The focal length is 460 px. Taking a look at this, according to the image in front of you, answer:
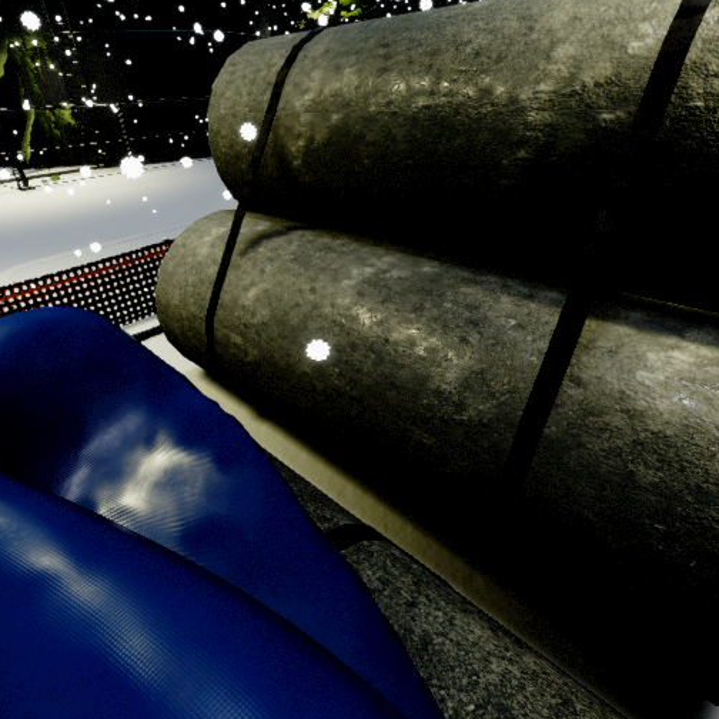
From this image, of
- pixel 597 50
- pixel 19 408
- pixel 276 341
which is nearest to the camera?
pixel 19 408

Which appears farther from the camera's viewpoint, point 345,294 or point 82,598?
point 345,294

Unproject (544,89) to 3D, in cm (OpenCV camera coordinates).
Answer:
(109, -161, 267)

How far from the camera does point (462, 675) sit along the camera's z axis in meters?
1.24

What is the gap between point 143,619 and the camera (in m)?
0.85

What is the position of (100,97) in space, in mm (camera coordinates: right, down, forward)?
(-13001, -13167, 21730)

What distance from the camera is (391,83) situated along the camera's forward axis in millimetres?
3338

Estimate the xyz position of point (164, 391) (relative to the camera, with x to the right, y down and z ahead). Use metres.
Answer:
(-0.85, 0.13, 1.98)

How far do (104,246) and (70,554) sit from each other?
11337 millimetres

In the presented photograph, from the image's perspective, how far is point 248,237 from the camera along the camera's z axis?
452 centimetres

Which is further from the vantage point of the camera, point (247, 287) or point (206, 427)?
point (247, 287)

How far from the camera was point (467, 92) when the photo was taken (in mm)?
2965

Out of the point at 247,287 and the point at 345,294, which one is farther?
the point at 247,287

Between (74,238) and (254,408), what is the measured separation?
10.3m

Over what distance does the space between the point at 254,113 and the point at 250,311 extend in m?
2.01

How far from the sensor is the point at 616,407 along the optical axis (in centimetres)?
237

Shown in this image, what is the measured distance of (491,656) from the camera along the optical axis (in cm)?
132

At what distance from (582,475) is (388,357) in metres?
1.34

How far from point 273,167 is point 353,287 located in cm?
182

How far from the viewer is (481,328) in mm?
2901

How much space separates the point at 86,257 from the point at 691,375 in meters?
11.0

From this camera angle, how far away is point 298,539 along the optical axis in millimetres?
1427

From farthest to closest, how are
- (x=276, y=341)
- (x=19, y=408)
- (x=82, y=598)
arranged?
1. (x=276, y=341)
2. (x=19, y=408)
3. (x=82, y=598)
